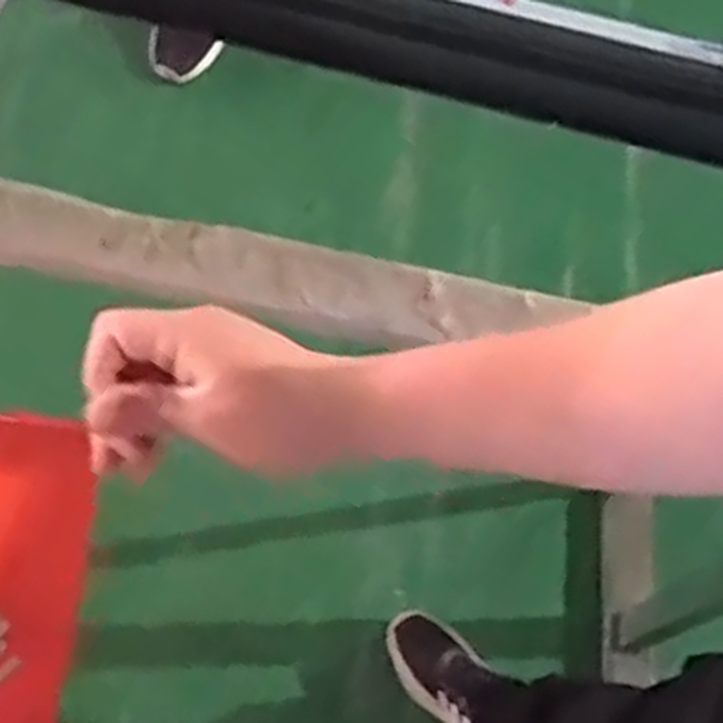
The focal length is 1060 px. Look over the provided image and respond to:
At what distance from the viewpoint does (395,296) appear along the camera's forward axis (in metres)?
0.787

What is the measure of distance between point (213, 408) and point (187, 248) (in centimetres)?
33.6

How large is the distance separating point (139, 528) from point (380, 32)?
2.860ft

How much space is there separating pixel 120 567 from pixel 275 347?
1.054 metres

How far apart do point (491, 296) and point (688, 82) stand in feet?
0.710

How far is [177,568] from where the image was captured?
58.87 inches

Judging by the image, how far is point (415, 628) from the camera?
152.9 cm

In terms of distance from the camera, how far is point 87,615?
1444 millimetres

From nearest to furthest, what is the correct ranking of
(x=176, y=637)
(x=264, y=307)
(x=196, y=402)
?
(x=196, y=402)
(x=264, y=307)
(x=176, y=637)

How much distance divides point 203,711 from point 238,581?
0.189 m

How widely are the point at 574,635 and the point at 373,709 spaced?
0.315 m

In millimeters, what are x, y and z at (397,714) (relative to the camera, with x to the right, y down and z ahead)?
(50, 506, 1505)

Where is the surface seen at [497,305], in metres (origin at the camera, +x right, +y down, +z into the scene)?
(0.098, -0.040, 0.787)

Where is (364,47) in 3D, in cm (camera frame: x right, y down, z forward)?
(0.1, -24.5, 84.0)

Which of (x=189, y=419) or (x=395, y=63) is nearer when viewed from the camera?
(x=189, y=419)

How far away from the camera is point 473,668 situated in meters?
1.481

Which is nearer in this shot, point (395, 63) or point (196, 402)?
point (196, 402)

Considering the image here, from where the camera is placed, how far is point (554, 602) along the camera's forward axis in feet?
5.095

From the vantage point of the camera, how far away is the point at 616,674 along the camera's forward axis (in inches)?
61.07

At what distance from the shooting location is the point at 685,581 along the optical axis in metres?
1.540

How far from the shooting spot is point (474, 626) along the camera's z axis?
5.135 feet

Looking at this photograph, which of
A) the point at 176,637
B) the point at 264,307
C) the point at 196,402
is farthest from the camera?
the point at 176,637

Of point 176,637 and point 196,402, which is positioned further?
point 176,637
